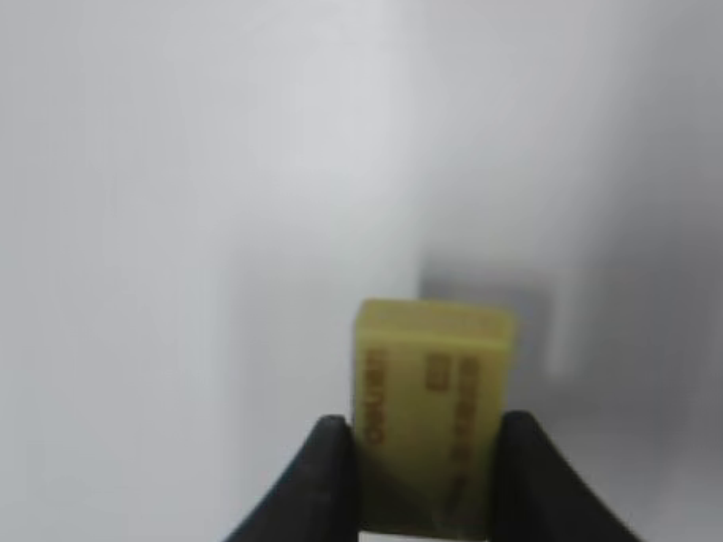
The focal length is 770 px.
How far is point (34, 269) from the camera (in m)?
0.130
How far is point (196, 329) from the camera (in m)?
0.133
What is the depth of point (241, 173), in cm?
12.0
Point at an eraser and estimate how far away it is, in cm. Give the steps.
Pixel: (429, 413)
Opposite edges: (413, 535), (438, 300)
Span in the image = √((438 - 413)² + (535 - 300)²) = 236 px
True span ≈ 3.3 cm
Distance from the camera = focal length · true span / span in the image = 770 · 3.3 / 236 = 10.8 cm
